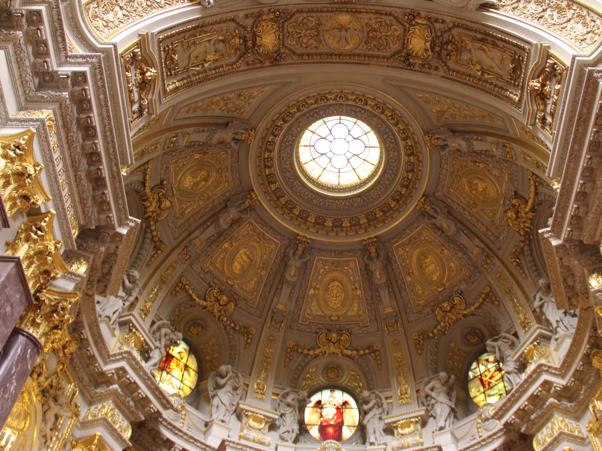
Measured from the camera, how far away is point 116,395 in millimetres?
11339

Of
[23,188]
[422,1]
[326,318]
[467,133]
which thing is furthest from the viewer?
[326,318]

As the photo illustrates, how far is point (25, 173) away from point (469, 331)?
40.3 ft

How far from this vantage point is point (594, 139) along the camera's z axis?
8651 mm

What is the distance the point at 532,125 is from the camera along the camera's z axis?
438 inches

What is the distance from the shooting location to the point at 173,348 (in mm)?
15254

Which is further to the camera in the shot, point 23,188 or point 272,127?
point 272,127

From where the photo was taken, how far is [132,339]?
1325 cm

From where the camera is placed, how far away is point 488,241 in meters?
15.4

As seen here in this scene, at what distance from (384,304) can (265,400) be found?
173 inches

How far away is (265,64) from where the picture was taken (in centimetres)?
1390

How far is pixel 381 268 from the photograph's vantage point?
56.6ft

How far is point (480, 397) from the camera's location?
48.2 feet

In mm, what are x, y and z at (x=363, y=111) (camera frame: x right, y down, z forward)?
(1789, -3232, 16433)

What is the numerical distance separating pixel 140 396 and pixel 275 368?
5.33 metres

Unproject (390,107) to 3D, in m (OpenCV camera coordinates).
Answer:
(2.43, -3.22, 15.76)

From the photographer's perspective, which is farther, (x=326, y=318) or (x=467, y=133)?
(x=326, y=318)

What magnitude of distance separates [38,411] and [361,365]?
30.7ft

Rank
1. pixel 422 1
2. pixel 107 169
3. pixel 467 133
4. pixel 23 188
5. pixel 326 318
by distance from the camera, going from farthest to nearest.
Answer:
pixel 326 318 > pixel 467 133 > pixel 422 1 > pixel 107 169 > pixel 23 188

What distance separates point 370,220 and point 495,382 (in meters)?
5.84

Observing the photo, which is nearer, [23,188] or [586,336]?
[23,188]

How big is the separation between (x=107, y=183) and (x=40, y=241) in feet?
6.09

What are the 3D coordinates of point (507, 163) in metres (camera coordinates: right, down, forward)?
(5.14, -1.54, 14.29)
